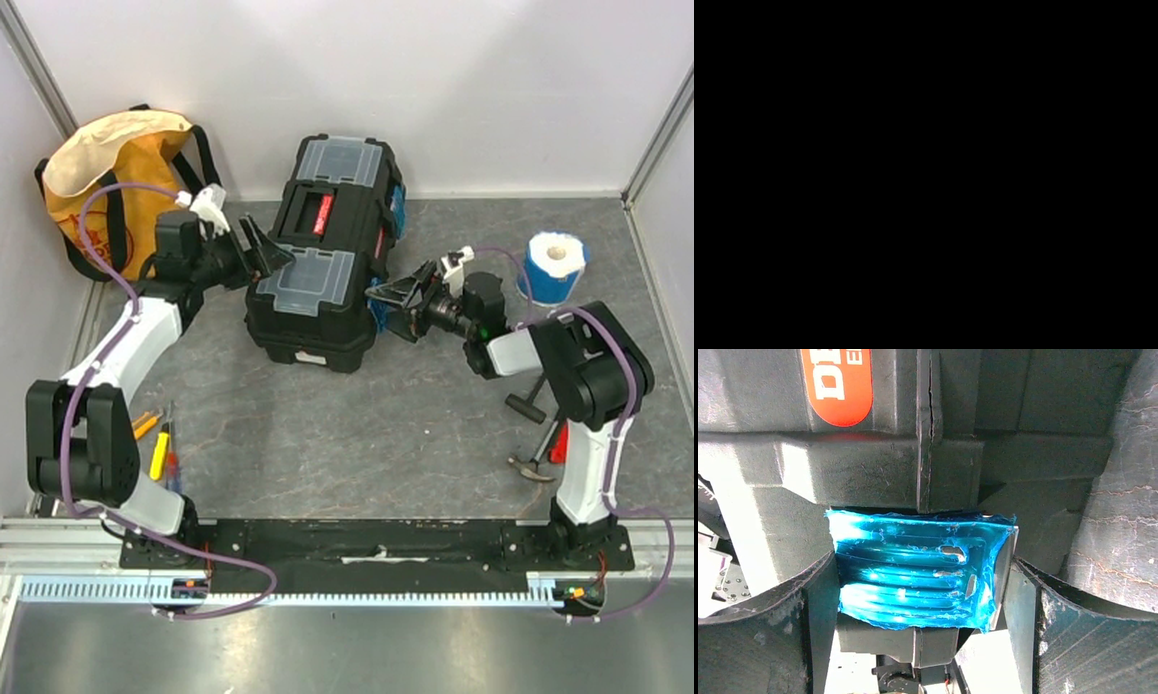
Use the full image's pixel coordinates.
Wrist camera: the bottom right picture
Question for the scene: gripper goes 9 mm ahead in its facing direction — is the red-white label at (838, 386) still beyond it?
yes
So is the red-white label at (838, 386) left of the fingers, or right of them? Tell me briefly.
Aligning the TCP with the red-white label at (838, 386) requires a shift to the left.
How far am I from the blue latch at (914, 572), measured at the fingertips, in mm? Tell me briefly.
The distance from the fingertips to the blue latch at (914, 572) is 31 mm.
